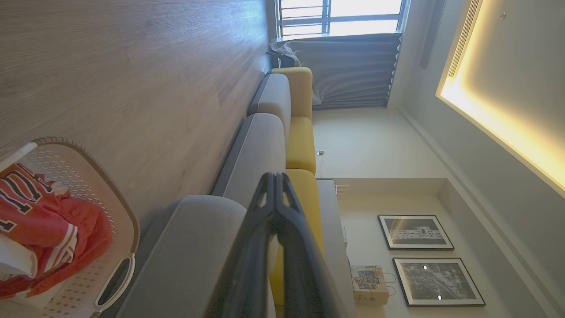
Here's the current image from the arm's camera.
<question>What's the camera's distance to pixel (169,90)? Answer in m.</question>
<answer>0.812 metres</answer>
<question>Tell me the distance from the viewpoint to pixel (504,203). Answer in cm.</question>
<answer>190.3 centimetres</answer>
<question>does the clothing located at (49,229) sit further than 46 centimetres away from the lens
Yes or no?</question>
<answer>no</answer>
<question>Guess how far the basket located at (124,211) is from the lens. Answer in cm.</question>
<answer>43.0 centimetres</answer>
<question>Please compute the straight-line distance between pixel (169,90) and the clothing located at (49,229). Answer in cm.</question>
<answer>63.8 centimetres</answer>
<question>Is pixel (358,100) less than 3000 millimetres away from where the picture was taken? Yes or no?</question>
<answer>no</answer>
